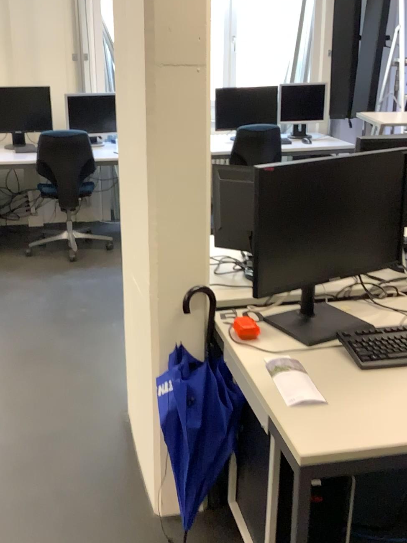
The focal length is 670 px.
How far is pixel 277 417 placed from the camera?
155cm

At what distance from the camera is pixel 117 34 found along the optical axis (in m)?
1.84

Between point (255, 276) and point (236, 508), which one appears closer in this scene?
point (255, 276)

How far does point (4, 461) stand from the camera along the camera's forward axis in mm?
2582

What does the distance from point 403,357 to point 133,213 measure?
34.3 inches

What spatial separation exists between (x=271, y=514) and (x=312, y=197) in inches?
33.4

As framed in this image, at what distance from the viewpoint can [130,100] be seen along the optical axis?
6.20ft

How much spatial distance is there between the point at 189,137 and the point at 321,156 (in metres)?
0.38

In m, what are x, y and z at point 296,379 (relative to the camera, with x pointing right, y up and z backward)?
(0.23, -0.27, -1.70)

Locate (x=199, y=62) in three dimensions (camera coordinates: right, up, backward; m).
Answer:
(-0.01, 0.58, -1.87)

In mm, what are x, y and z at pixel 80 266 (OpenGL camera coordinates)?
(-883, 34, -4772)

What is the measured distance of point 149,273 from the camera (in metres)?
2.06

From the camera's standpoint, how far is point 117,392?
310cm

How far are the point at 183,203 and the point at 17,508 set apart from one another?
1.23 meters

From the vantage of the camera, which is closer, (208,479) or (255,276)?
(255,276)

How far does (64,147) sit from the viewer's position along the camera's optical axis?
16.1 ft

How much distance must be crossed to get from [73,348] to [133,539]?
1.50 metres

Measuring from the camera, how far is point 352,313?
2.08m

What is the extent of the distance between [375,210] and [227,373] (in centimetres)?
66

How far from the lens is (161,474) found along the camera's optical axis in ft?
7.78
